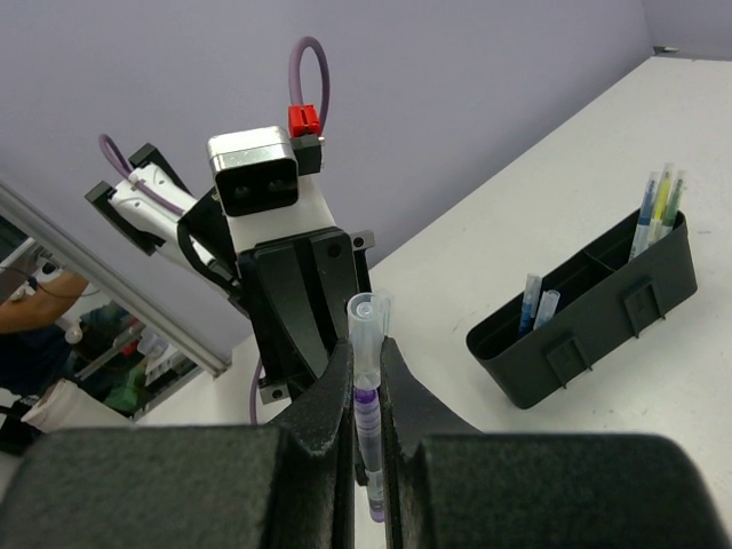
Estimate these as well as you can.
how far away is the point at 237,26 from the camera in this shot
Measured from the camera, the point at 237,26 is 25.3 in away.
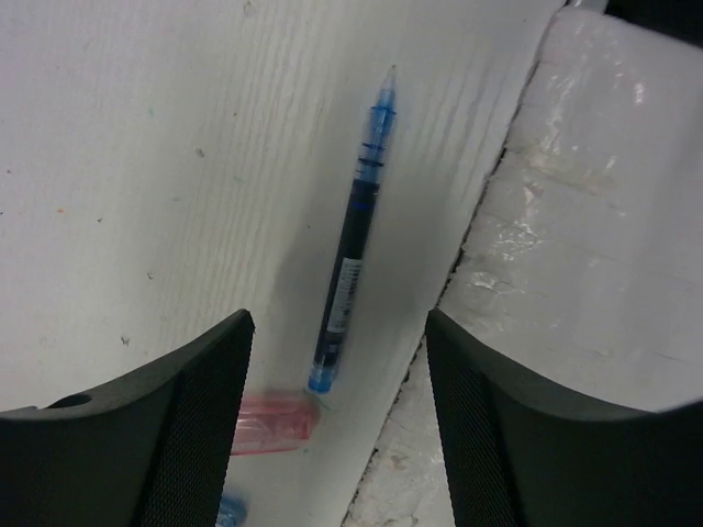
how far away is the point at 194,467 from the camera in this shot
Measured from the camera, the point at 194,467 is 3.9 in away.
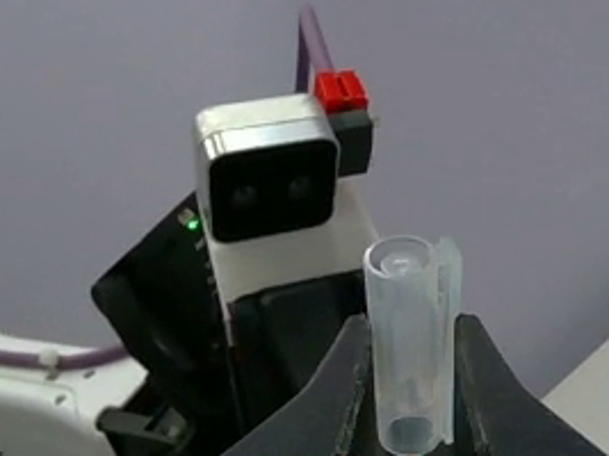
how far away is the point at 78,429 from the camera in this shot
Measured from the camera, the point at 78,429 is 17.8 in away.
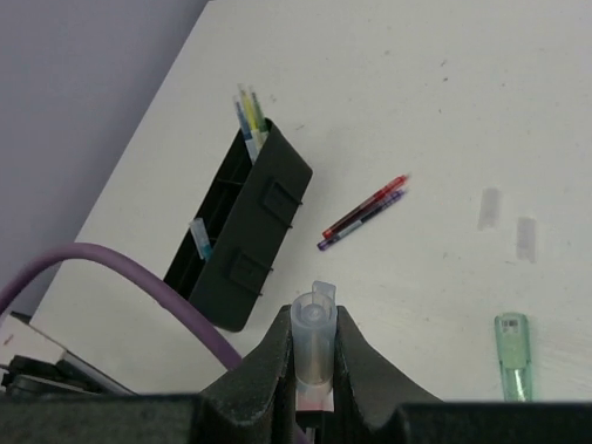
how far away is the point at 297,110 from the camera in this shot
Measured from the camera, the point at 297,110 is 26.5 in away.
